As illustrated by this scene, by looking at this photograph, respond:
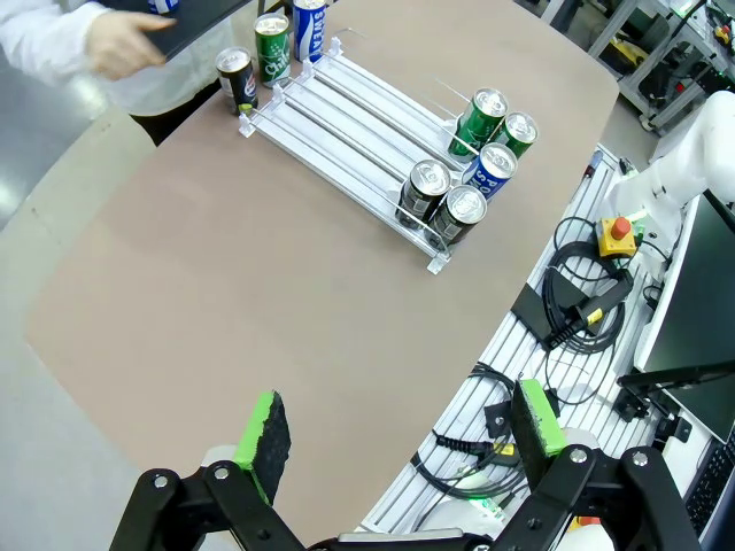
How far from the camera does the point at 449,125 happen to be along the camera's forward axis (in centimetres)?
65.8

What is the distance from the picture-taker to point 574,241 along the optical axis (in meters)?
0.808

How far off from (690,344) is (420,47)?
2.814 ft

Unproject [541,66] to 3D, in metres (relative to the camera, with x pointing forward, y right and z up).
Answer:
(0.742, 0.368, 0.451)

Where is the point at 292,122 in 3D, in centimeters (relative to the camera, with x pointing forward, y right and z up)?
(61.9, -11.7, 25.0)

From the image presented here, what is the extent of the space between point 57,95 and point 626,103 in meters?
3.149

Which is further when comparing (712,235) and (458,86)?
(712,235)

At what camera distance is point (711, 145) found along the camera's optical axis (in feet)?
1.726

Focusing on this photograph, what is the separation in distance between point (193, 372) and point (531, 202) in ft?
1.910

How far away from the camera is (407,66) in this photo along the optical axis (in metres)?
0.686

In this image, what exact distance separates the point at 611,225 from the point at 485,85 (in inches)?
15.26

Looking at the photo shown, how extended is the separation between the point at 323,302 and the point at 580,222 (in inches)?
24.21

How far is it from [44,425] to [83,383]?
1185 mm

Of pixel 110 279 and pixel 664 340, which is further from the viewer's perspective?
pixel 664 340

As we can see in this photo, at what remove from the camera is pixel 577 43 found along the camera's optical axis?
78.91 inches

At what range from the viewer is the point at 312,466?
1.682 ft

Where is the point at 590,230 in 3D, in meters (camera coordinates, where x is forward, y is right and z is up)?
(0.828, 0.497, 0.112)

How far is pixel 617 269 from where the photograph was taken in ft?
2.587

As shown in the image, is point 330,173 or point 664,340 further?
point 664,340

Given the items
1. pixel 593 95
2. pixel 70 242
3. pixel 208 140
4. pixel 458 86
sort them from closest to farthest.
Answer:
pixel 208 140 < pixel 458 86 < pixel 593 95 < pixel 70 242

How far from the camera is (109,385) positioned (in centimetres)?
49.7

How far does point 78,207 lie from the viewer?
142.8 cm

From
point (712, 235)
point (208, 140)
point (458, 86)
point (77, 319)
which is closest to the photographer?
point (77, 319)
